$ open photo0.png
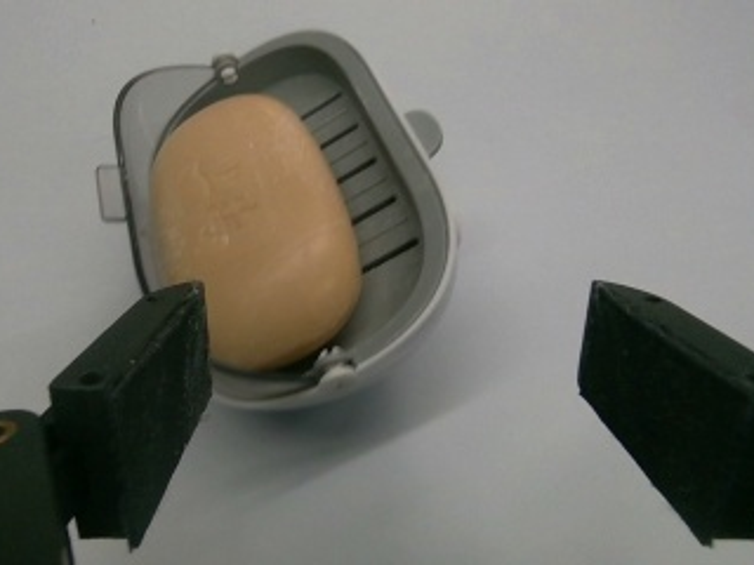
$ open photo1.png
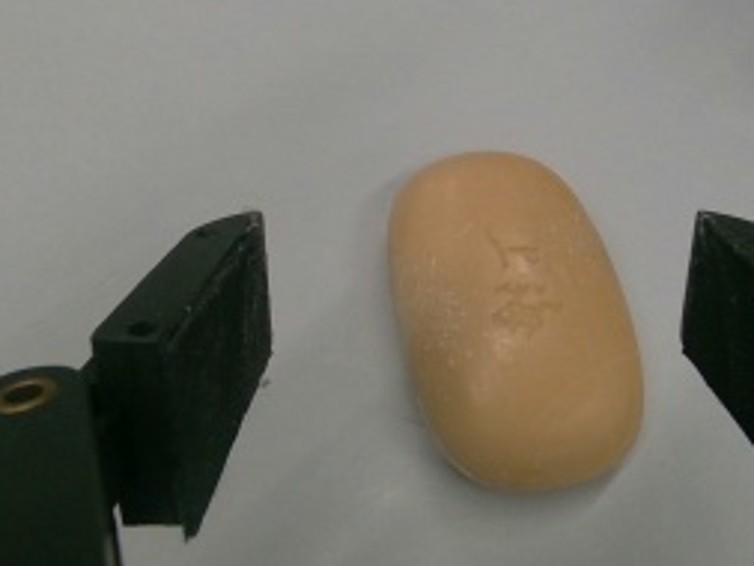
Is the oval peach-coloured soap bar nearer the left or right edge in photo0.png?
left
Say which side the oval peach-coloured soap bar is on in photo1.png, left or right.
right
